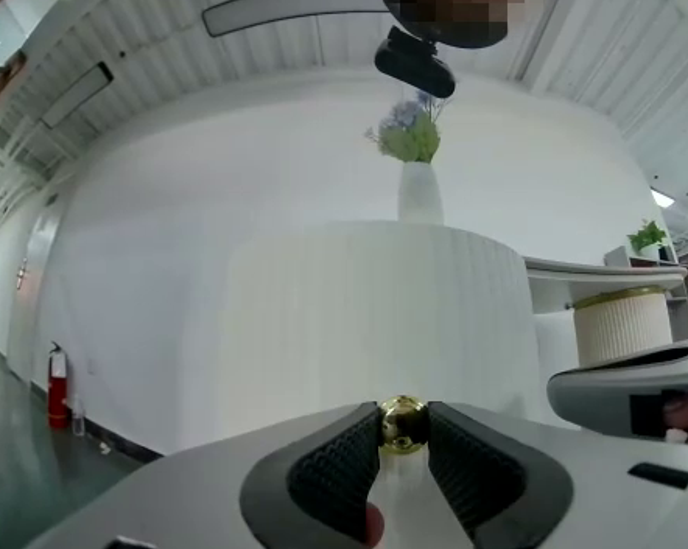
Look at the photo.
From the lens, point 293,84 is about 1.26 meters away.
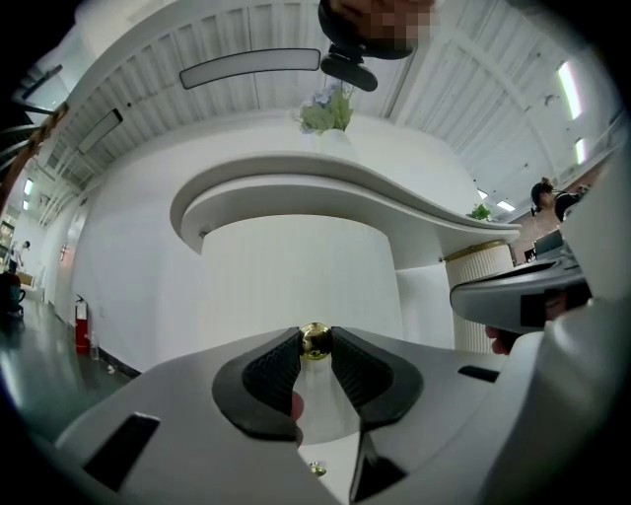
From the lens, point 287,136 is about 1.03 meters away.
